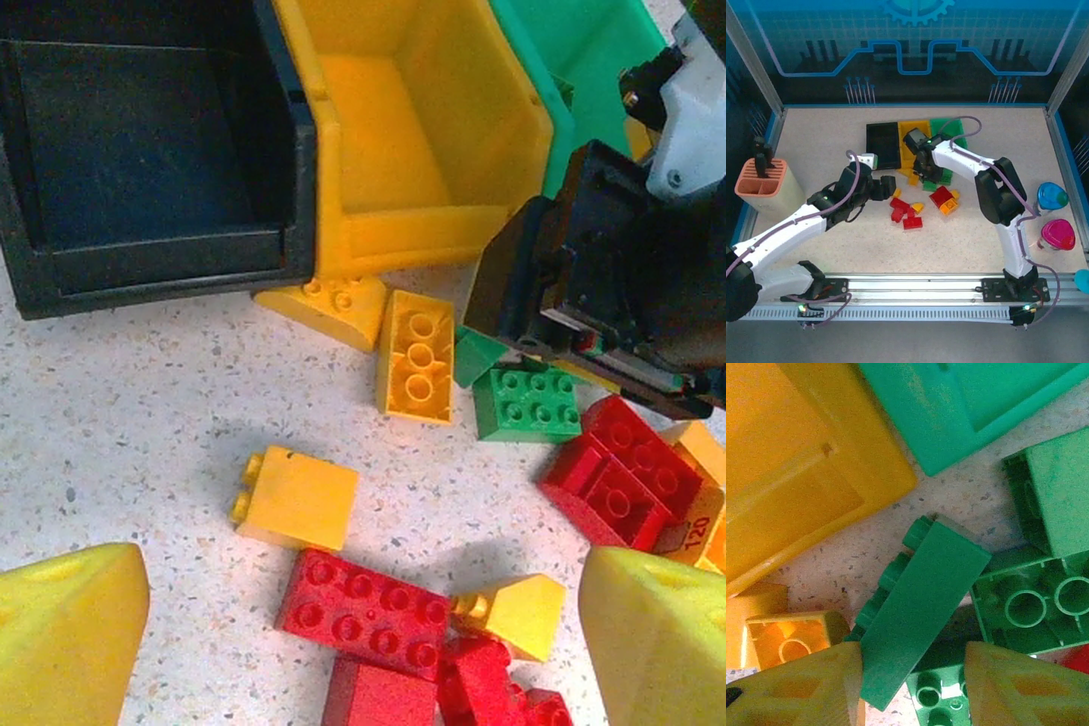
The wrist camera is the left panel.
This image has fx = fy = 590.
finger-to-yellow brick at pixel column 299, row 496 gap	135 mm
